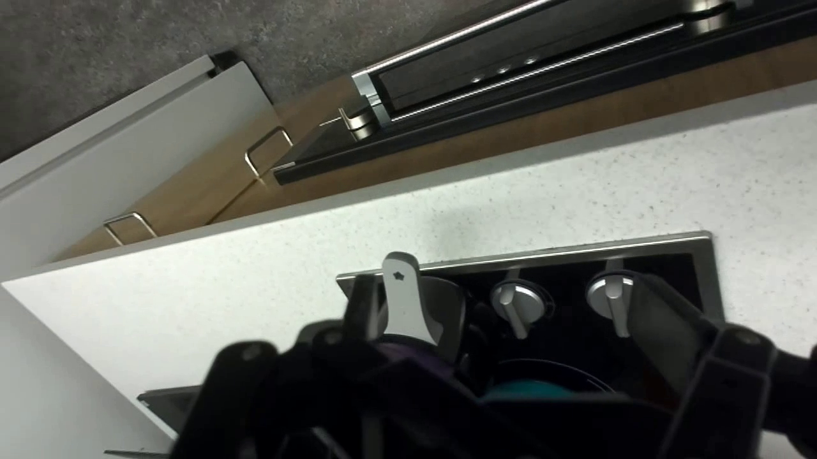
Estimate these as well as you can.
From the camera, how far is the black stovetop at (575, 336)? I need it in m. 0.38 m
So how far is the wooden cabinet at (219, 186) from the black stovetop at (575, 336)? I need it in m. 0.56 m
